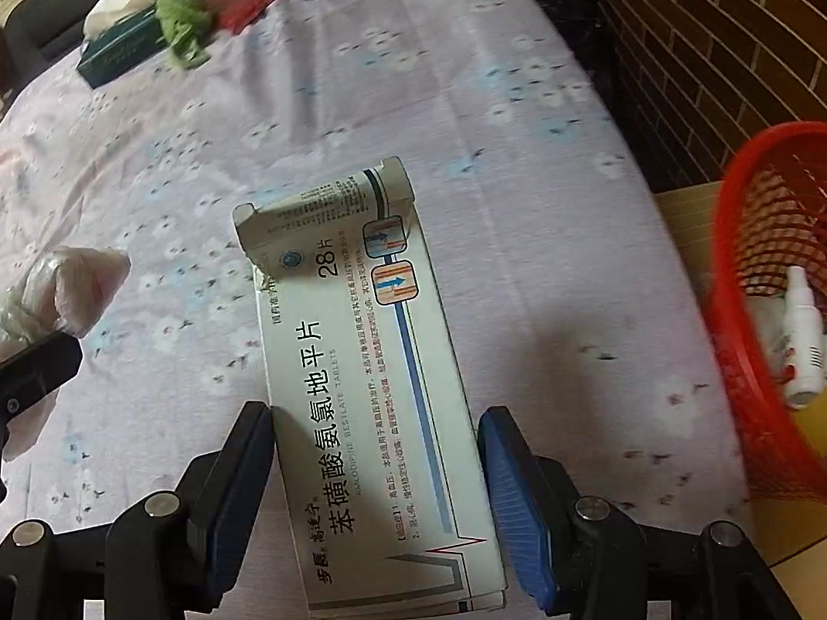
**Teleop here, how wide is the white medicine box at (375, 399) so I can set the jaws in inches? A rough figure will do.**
2in

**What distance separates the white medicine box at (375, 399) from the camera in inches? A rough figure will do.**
4in

